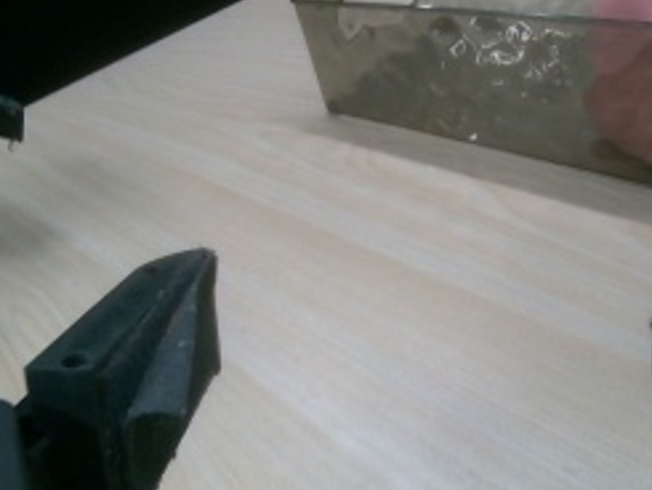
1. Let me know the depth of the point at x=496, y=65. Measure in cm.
26.6
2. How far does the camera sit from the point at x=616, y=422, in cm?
17.5
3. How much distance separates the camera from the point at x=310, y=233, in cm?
29.5
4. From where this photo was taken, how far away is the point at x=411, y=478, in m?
0.181
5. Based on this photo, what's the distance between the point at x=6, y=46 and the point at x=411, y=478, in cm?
106.9
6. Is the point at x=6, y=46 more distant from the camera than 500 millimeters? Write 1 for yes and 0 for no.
1
